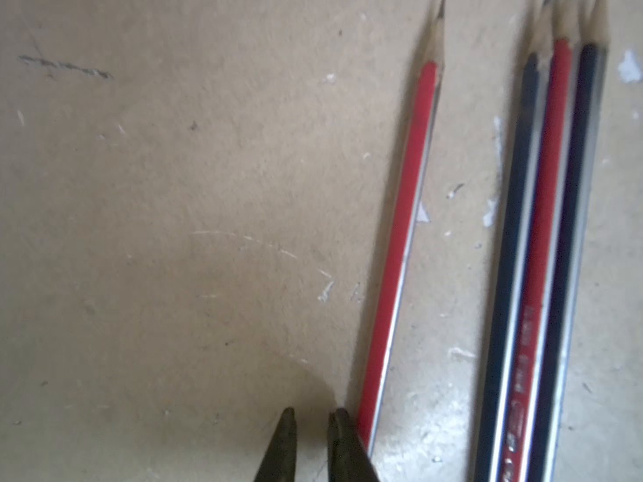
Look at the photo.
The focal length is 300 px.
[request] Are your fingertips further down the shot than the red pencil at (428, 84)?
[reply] yes
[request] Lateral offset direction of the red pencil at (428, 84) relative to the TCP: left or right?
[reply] right
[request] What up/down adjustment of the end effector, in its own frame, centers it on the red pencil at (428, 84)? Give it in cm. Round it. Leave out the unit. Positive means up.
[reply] 9
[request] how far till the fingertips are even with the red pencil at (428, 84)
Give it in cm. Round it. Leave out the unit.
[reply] 4
